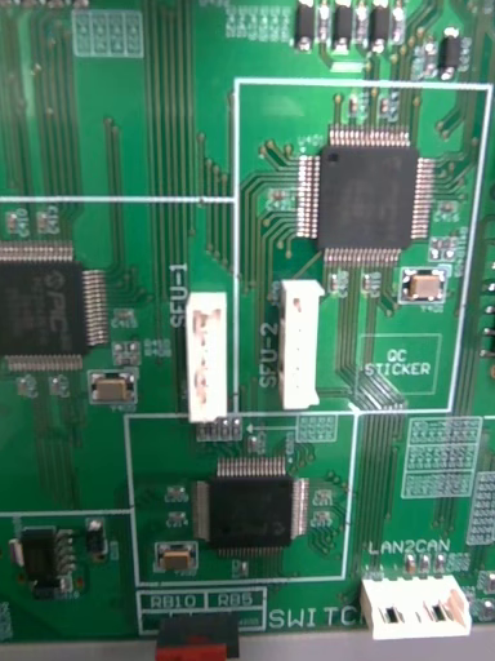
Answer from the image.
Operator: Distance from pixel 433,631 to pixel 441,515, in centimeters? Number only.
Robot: 1.4
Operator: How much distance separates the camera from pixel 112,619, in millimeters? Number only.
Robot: 64
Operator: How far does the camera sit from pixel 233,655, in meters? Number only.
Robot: 0.061
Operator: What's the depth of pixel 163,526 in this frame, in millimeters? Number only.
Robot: 61
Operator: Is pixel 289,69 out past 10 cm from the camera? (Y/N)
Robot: N
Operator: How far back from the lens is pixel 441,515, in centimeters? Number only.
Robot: 6.2
